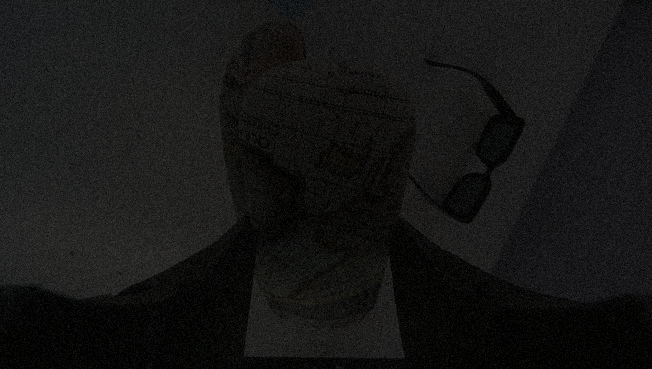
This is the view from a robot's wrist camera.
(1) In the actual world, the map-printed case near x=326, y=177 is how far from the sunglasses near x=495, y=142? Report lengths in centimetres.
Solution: 36.4
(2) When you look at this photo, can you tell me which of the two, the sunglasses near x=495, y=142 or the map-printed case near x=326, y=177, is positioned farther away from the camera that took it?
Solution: sunglasses
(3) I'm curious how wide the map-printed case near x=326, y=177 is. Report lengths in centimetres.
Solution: 5.7
